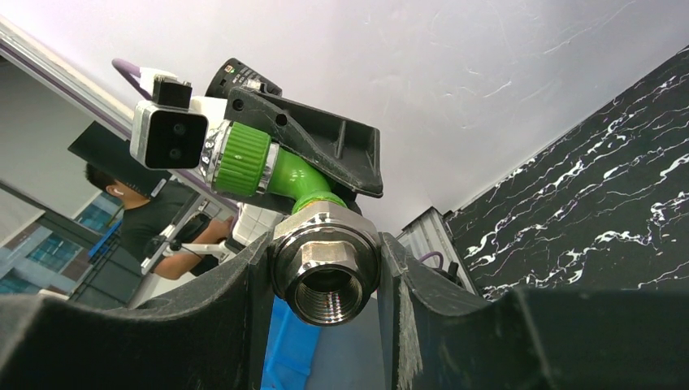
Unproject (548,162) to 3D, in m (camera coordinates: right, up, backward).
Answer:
(0.396, 0.071, -0.682)

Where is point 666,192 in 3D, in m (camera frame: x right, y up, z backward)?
(0.455, 0.009, -0.492)

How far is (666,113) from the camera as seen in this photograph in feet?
1.856

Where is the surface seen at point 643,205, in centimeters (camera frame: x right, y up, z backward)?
(43.1, -1.0, -50.3)

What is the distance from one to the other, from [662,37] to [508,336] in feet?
2.938

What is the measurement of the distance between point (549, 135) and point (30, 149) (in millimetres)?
3413

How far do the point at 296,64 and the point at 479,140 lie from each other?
16.22 inches

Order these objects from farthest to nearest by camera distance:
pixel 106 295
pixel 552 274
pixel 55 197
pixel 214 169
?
1. pixel 55 197
2. pixel 106 295
3. pixel 552 274
4. pixel 214 169

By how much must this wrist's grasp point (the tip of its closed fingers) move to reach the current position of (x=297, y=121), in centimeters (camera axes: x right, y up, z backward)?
(-2.4, 6.9, -8.6)

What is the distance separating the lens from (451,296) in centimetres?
7.8

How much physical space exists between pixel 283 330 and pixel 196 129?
64.8 cm

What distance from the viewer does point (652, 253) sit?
0.459 meters

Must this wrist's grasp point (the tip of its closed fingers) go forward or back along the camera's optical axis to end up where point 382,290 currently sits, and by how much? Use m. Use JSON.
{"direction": "back", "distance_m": 0.022}

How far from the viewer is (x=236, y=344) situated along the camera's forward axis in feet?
0.290

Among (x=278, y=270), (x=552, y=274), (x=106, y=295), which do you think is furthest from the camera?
(x=106, y=295)

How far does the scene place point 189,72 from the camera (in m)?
0.655

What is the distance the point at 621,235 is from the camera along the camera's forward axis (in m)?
0.501

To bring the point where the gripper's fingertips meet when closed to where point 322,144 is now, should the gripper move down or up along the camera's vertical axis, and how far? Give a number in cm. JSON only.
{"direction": "up", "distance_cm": 5.1}

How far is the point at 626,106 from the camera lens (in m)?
0.629

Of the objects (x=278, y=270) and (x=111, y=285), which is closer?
(x=278, y=270)

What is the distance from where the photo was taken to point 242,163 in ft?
0.589

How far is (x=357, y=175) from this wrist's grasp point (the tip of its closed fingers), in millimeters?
48

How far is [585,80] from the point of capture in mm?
692

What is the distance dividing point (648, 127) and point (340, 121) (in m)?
0.607

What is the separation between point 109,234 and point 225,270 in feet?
9.583

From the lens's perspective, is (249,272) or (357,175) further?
(357,175)

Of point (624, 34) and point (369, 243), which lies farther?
point (624, 34)
